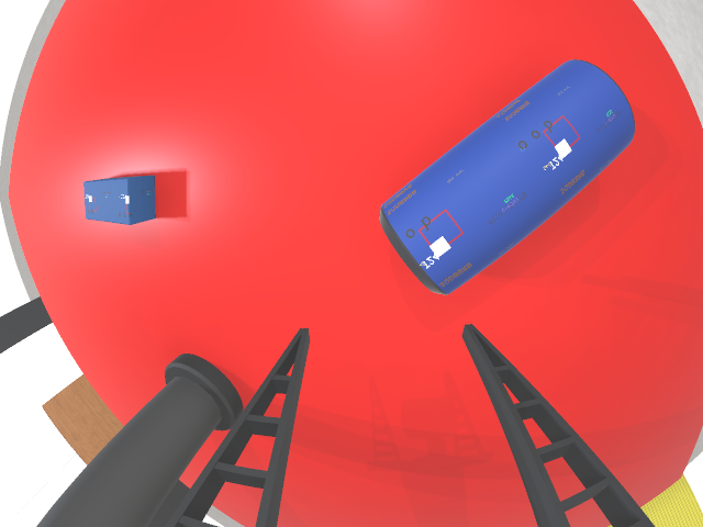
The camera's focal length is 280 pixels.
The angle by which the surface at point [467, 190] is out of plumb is 65°.
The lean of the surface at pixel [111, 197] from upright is 90°.
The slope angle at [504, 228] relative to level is 23°.
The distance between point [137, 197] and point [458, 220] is 21.9 cm.
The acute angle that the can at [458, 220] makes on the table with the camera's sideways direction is 41°.
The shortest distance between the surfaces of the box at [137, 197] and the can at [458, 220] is 18.4 cm.
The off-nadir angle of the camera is 21°.
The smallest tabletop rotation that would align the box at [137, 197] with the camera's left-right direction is 5°.
